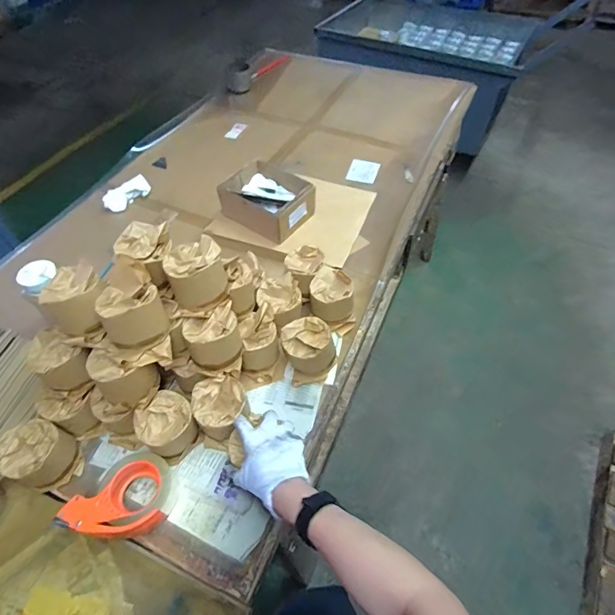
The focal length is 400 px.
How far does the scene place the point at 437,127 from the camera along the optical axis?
1362 millimetres

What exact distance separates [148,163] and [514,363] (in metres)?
2.08

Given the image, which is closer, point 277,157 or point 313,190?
point 313,190

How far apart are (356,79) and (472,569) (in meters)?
1.86

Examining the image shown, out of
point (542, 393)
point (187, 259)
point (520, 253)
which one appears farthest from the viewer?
point (520, 253)

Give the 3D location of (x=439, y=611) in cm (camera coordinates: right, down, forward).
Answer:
(11.8, 27.2, 35.5)

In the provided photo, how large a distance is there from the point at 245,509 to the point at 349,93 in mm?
1438

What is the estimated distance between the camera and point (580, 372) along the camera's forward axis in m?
2.13

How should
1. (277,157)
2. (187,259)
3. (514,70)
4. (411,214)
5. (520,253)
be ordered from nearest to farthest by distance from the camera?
(187,259) → (411,214) → (277,157) → (514,70) → (520,253)

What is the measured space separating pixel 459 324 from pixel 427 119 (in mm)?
1290

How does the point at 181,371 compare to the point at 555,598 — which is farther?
the point at 555,598

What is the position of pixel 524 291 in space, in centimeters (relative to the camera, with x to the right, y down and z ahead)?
(136.0, -10.0, 248.9)

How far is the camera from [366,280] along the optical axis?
0.96m

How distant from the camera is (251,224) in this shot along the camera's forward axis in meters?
0.99

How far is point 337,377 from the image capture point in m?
0.81

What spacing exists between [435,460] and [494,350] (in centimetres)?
99.6

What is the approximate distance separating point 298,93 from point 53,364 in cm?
132.5

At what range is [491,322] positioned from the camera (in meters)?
2.41

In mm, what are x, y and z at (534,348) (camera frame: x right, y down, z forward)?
(1311, 234, 2288)

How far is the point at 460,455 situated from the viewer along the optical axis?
165.6 centimetres

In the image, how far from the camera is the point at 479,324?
2.37 metres

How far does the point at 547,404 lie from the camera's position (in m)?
2.02

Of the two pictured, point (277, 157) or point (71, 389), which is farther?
point (277, 157)
